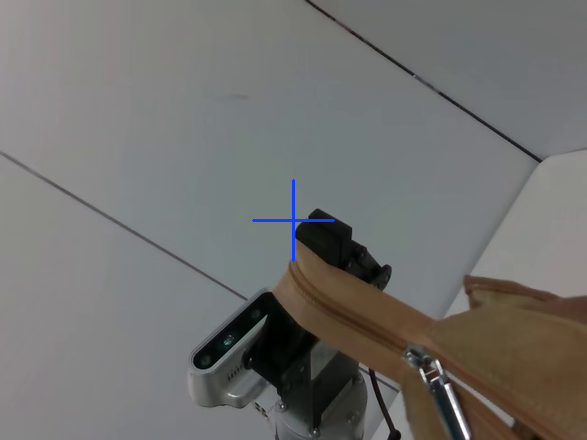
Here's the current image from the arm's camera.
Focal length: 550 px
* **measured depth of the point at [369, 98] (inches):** 32.6
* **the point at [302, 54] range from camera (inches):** 32.1
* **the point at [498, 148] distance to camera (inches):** 33.6
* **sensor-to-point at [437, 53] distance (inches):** 30.6
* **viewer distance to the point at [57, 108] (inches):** 30.5
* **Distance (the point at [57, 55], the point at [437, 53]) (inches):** 20.7
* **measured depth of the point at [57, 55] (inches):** 30.5
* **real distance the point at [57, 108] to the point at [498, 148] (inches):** 25.4
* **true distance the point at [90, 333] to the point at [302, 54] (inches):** 19.6
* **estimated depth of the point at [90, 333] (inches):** 30.7
